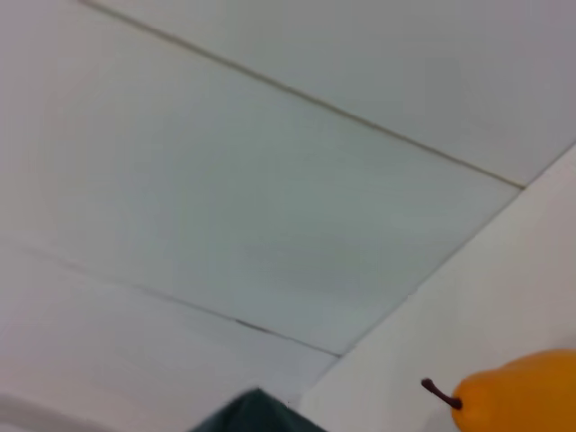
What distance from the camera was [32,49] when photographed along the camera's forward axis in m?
0.403

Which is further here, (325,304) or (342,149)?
(325,304)

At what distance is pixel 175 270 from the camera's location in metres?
0.588

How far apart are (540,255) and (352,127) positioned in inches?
6.44

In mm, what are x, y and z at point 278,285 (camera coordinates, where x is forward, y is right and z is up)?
(576, -16, -72)

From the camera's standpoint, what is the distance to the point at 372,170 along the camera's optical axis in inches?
17.19

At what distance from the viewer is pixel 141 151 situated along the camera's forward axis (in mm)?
462

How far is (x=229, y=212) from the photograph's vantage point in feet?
1.650

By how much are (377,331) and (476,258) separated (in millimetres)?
175

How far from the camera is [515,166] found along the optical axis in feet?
1.351

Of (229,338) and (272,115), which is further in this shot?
(229,338)

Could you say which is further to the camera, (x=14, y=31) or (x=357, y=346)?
(x=357, y=346)

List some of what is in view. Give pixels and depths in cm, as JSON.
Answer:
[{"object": "pear", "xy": [522, 391], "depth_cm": 25.8}]

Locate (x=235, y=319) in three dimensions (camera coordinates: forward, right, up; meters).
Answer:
(0.641, -0.069, -0.120)

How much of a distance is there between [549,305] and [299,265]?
0.243 meters

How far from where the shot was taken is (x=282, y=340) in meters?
0.655

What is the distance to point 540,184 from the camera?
0.416 metres

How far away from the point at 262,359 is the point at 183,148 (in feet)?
1.128
